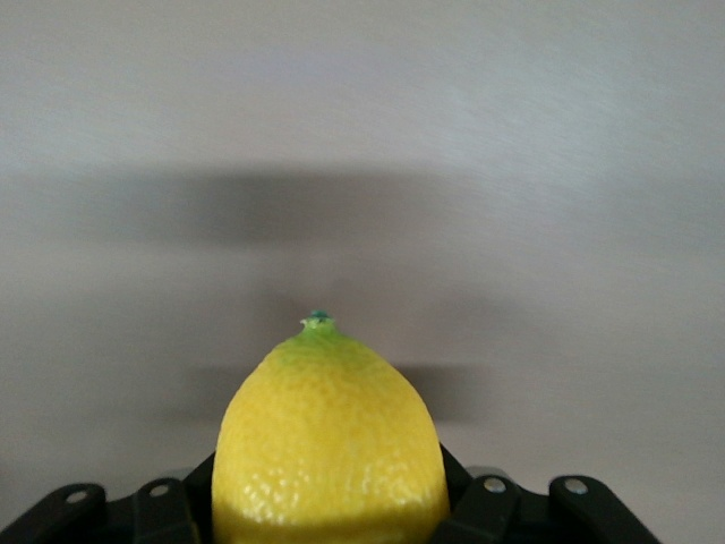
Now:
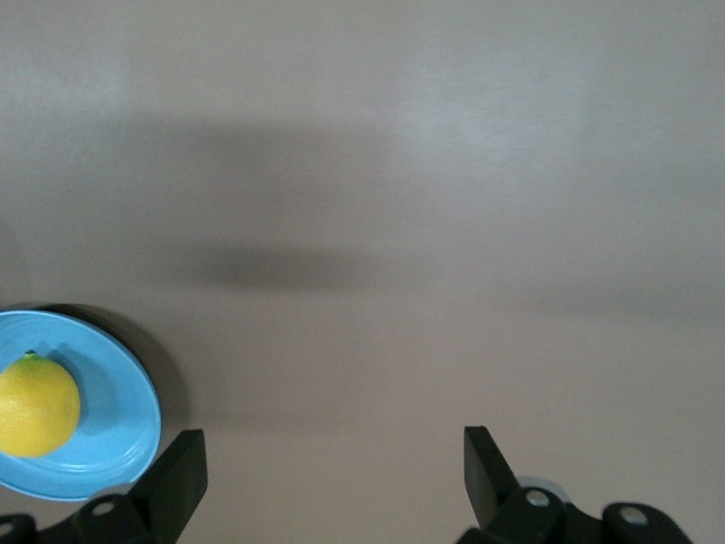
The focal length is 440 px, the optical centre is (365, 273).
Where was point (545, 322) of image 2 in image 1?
[595, 353]
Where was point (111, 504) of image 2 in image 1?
on the gripper
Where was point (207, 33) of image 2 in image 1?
out of view
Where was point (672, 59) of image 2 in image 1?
out of view
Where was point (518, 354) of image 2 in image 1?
[542, 421]
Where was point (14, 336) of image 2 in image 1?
out of view
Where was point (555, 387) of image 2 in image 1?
[629, 487]
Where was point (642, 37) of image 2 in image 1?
out of view
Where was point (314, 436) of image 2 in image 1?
out of view
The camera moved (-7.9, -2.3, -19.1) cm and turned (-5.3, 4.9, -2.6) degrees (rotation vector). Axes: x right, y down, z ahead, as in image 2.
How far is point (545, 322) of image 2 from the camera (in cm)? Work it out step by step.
Match in image 1: (595, 353)
Lens distortion: small
With the camera's turn undone = (595, 353) rotated by (5.3, -4.9, 2.6) degrees = (544, 318)
Parallax in y = 318 - 322 = -4 px, too small to triangulate
Depth ~ 38.2 cm
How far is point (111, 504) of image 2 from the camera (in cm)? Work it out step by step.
Match in image 1: it moves with the camera, so can't triangulate
Depth ~ 10.3 cm
